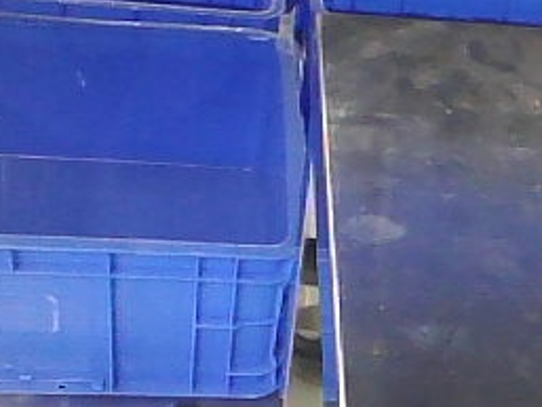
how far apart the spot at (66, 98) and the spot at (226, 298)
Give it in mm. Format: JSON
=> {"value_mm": 338}
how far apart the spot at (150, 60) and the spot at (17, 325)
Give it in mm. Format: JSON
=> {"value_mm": 320}
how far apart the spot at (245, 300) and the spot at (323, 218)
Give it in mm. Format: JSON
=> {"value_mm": 367}
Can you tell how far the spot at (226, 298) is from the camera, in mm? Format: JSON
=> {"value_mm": 777}
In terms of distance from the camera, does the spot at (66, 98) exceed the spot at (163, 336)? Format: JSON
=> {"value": true}
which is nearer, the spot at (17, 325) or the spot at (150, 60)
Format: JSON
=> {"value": "spot at (17, 325)"}
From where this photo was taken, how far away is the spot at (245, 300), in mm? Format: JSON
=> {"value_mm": 781}
